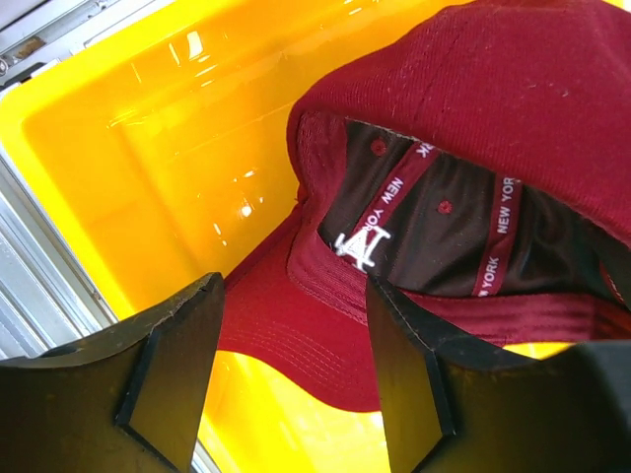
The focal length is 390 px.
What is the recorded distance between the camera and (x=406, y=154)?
0.690ft

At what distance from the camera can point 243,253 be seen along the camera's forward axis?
243 millimetres

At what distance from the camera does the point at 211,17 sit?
0.482 ft

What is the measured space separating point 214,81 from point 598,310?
23.4 cm

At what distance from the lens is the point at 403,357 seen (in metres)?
0.089

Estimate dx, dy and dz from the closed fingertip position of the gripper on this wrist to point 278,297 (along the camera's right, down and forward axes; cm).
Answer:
(-1.0, 1.3, 5.5)

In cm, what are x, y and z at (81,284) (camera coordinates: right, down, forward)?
(-15.6, 3.0, 26.4)

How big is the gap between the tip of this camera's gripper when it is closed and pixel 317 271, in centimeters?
5.5

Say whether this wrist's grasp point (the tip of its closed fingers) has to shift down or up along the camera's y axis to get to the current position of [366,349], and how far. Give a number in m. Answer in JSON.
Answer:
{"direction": "down", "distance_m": 0.043}

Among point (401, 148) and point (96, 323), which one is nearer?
point (401, 148)

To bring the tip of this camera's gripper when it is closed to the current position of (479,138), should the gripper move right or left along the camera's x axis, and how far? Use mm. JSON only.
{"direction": "right", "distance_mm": 46}

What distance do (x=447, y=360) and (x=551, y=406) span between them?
0.027 m

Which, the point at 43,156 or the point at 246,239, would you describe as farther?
the point at 246,239

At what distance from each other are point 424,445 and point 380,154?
163 millimetres

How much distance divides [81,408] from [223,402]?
0.620ft

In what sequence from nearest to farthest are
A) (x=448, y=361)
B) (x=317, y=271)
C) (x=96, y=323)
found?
(x=448, y=361), (x=317, y=271), (x=96, y=323)

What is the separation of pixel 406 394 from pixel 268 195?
16.2 centimetres

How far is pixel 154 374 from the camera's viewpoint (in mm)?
84

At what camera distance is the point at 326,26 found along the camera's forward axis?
19.8cm

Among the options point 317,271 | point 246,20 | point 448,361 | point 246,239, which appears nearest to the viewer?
point 448,361

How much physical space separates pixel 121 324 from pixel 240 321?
0.373 ft

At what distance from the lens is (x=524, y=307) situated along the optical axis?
21.2 centimetres

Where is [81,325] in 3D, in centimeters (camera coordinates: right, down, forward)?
(-16.0, 6.0, 27.1)

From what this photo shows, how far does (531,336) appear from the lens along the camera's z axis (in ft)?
0.698

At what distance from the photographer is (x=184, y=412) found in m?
0.104

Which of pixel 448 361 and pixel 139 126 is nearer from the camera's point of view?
pixel 448 361

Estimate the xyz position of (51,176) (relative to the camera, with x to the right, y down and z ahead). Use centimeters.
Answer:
(-11.3, -2.8, 16.9)
